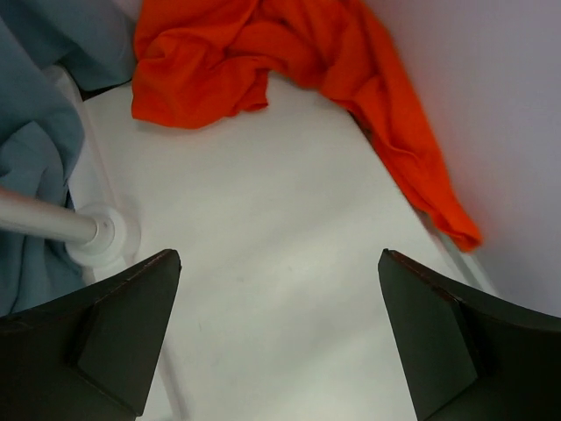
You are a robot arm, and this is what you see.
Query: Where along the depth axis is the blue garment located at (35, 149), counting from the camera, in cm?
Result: approx. 27.9 centimetres
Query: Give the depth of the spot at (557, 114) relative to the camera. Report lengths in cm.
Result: approx. 21.7 centimetres
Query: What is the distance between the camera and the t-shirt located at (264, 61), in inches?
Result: approx. 13.4 inches
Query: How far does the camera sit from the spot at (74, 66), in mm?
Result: approx. 321 millimetres
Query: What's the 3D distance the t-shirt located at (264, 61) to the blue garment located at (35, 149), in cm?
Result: approx. 21.8 centimetres
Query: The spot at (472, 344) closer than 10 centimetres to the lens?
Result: yes
